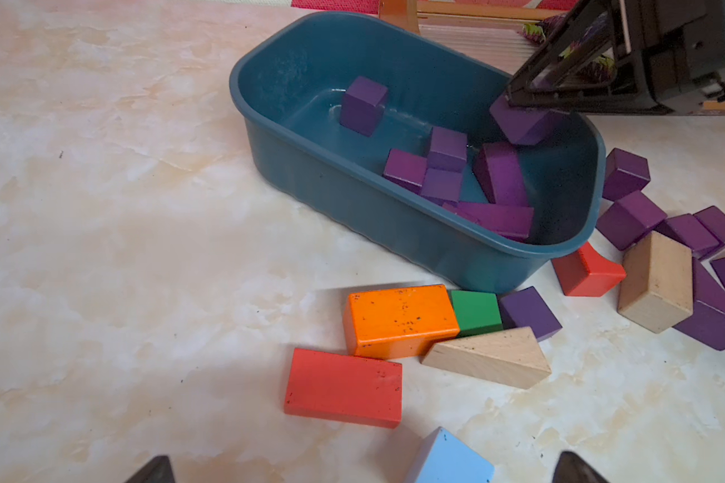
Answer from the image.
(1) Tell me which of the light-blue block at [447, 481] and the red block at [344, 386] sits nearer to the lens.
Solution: the light-blue block
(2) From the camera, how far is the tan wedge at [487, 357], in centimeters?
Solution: roughly 19.9 centimeters
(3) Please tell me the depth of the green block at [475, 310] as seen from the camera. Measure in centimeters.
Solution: roughly 22.7 centimeters
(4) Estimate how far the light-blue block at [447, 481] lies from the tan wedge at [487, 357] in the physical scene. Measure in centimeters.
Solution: roughly 6.2 centimeters
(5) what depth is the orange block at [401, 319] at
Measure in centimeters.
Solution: roughly 20.3 centimeters
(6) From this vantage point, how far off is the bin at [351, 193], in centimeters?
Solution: roughly 23.0 centimeters
